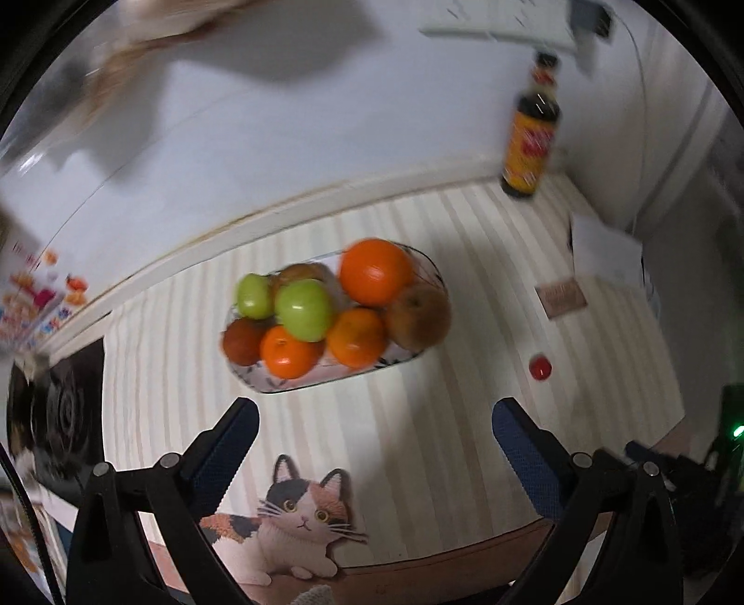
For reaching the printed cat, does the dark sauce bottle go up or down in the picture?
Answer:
down
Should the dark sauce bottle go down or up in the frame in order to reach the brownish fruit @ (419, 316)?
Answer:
down
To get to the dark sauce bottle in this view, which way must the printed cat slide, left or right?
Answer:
right
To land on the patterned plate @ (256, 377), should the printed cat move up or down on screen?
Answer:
up
